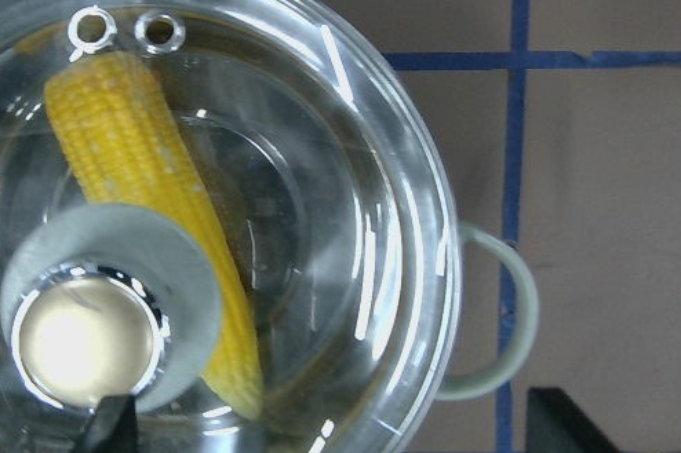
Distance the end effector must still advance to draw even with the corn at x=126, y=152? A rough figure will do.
0.12 m along the approach axis.

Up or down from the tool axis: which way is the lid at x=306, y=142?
In the end effector's frame, pointing straight at the lid at x=306, y=142 requires the gripper to move up.

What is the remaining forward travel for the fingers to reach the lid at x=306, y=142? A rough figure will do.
The lid at x=306, y=142 is 0.16 m ahead.

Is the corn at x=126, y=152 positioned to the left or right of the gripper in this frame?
Left, no doubt.

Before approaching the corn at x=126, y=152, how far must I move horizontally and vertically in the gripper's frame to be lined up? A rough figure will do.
It's 0.08 m to the left and 0.05 m up in the gripper's frame.

